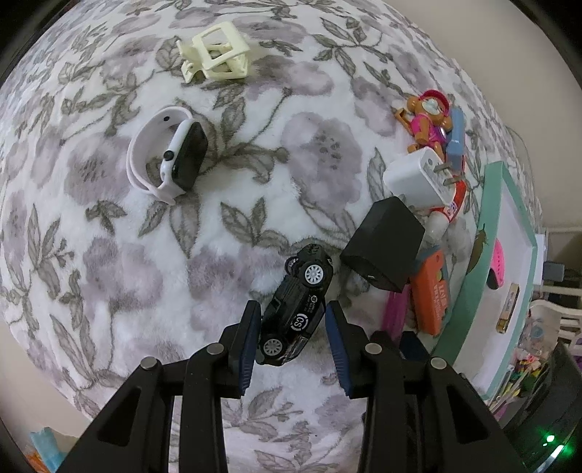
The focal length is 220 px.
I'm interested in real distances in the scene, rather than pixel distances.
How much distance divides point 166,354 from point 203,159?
12.9cm

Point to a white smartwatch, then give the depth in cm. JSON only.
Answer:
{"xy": [171, 153], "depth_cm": 9.1}

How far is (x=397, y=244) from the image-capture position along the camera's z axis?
0.128 m

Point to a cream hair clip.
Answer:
[215,51]

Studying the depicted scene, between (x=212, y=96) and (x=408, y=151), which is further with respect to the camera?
(x=408, y=151)

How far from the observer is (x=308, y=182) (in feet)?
0.466

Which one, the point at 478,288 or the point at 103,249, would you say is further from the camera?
the point at 478,288

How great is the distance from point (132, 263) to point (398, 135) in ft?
0.747

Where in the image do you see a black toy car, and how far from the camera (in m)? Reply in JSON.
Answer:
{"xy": [297, 306], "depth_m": 0.110}

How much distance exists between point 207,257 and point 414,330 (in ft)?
0.584

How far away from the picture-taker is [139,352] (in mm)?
115

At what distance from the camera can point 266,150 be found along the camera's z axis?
135 millimetres

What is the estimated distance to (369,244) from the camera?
12.3cm

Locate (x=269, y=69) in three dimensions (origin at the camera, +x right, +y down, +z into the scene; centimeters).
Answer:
(-1.6, -14.2, 13.4)

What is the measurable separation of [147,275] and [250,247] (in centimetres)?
6.9

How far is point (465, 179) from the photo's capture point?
0.611 feet

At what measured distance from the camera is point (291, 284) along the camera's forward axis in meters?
0.116

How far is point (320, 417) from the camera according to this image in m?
0.147

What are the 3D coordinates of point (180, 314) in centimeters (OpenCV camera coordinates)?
(-6.8, 4.0, 12.3)
